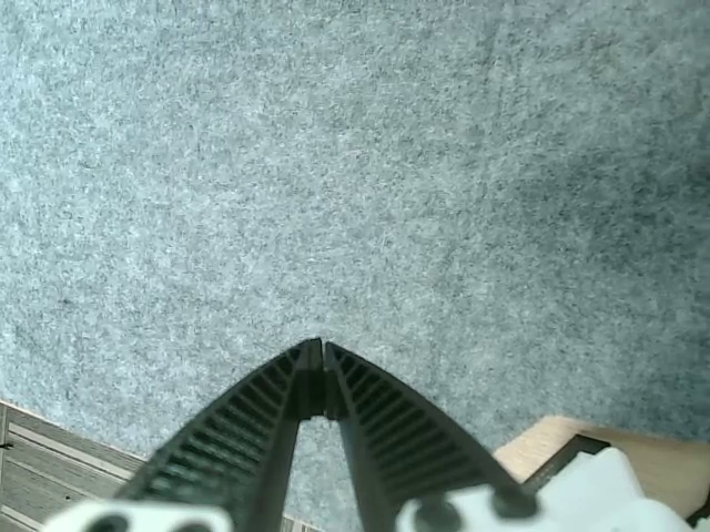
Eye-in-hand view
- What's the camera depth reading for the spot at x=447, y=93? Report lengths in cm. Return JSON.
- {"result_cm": 21.9}
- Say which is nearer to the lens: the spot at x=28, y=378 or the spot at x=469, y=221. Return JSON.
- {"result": "spot at x=469, y=221"}
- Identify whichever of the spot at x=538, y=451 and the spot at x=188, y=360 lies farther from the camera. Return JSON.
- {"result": "spot at x=188, y=360"}
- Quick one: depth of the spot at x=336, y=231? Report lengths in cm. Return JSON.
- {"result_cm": 24.0}
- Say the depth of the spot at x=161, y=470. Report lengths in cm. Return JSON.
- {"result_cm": 8.5}
